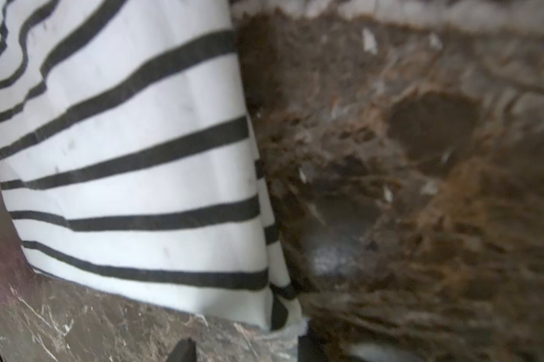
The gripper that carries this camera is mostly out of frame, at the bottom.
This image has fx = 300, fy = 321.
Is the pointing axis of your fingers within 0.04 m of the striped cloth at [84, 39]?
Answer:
no
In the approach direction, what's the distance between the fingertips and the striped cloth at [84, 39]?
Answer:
1.2 in
